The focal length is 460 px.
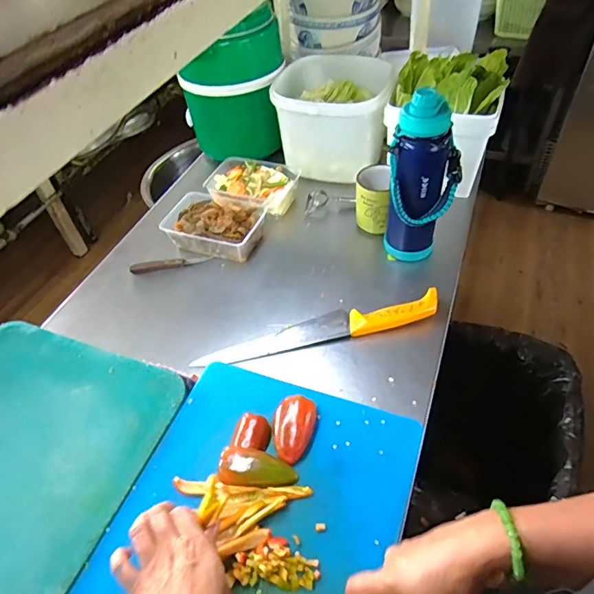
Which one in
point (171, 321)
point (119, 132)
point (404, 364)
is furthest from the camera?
point (119, 132)

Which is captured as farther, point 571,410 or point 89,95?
point 571,410

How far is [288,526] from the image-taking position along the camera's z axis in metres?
0.492

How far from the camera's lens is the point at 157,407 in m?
0.598

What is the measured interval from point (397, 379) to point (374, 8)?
29.95 inches

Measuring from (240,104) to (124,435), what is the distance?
0.654 meters

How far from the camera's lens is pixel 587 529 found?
1.097ft

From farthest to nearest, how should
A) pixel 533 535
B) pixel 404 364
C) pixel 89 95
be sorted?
1. pixel 404 364
2. pixel 533 535
3. pixel 89 95

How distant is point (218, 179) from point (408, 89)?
1.255 ft

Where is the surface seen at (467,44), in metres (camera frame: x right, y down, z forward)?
(0.416, -0.618, 1.120)

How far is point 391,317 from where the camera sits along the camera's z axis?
66.5 cm

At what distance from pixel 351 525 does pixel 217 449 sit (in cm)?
18.0

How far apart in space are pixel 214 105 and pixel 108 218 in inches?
58.58

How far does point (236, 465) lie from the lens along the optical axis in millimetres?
528

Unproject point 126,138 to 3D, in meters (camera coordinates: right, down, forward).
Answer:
(-0.790, -0.733, 2.119)

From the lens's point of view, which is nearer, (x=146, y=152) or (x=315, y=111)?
(x=315, y=111)

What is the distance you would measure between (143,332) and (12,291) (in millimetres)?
1588

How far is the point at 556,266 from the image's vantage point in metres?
1.764

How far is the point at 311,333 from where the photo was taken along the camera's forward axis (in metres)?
0.682

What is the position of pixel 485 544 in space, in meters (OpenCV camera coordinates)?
(0.149, 0.197, 0.364)

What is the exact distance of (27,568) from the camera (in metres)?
0.488

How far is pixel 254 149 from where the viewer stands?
0.992 metres

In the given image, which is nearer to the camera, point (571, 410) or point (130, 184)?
point (571, 410)
